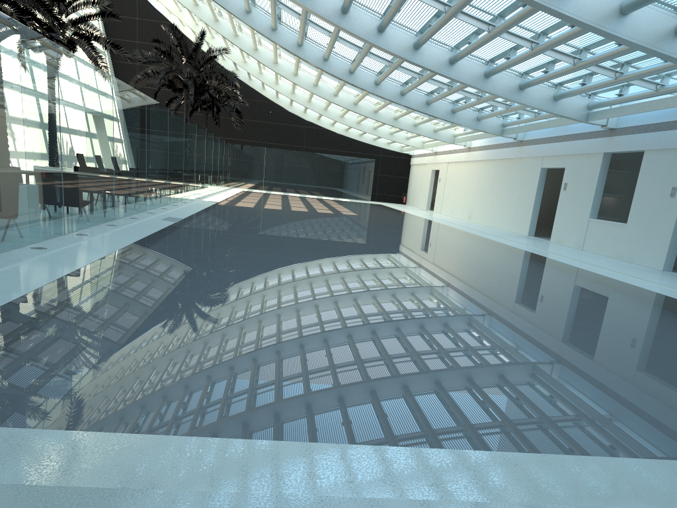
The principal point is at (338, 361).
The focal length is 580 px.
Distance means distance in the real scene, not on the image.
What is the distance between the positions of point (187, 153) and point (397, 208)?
595 inches

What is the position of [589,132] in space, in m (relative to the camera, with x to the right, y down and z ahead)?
(7.11, -6.48, 16.33)

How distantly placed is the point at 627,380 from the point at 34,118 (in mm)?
7680

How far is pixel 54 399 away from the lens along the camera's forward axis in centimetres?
312

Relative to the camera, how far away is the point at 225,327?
4.89 metres

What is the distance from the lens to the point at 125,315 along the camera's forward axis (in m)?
4.93

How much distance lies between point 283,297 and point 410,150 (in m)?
32.0

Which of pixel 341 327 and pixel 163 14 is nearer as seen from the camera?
pixel 341 327

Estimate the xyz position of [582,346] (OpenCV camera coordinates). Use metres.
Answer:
(2.34, -0.14, 5.52)

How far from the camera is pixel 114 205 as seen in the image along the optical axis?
1150 centimetres

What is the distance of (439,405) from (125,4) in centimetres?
3989

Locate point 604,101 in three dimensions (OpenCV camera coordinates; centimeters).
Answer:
(650, -635, 1409)

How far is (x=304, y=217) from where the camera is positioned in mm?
18212

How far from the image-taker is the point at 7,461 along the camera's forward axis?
2436mm

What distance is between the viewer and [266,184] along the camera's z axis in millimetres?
37045

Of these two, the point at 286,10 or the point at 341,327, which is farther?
the point at 286,10

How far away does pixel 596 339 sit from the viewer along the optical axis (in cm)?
585

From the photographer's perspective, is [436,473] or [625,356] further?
[625,356]

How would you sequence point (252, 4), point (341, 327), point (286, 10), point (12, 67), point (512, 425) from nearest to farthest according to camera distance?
point (512, 425), point (341, 327), point (12, 67), point (286, 10), point (252, 4)

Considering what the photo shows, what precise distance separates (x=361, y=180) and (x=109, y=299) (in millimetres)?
34218

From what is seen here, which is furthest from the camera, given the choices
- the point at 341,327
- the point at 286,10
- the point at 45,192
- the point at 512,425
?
the point at 286,10

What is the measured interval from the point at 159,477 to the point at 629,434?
272 centimetres

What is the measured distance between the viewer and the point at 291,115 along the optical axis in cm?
3715
